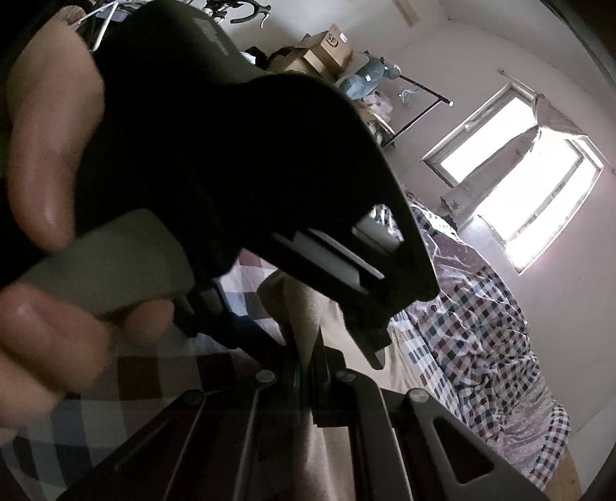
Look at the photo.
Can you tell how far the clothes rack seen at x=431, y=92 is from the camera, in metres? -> 1.079 m.
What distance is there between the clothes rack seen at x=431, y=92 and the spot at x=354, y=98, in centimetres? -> 55.3 cm.
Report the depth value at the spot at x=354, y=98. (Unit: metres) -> 1.201 m.
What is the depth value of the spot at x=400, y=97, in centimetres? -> 119.2 cm.
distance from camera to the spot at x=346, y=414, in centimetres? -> 6.9 cm.
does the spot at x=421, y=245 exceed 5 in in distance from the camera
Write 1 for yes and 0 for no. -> 0
